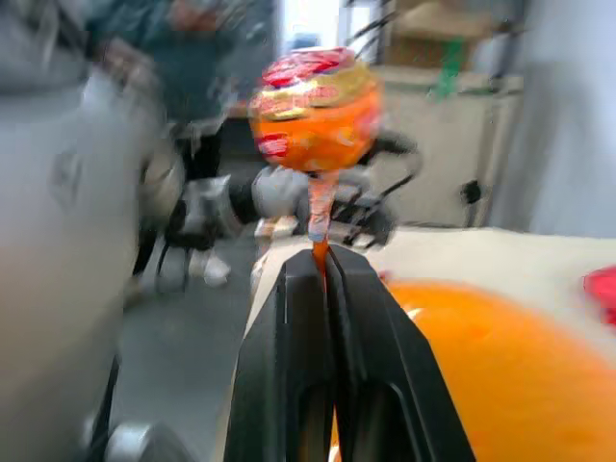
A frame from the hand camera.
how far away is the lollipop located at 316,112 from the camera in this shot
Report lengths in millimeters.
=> Approximately 94 millimeters.
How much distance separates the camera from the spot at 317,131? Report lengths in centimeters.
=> Close to 9.4 centimeters.
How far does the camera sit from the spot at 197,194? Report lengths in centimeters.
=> Approximately 39.3 centimeters.
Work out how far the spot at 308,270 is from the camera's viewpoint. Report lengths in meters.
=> It's roughly 0.082 meters from the lens.
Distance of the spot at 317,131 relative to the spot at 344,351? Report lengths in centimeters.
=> Straight line: 5.4 centimeters.
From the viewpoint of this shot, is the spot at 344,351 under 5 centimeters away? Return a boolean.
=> False
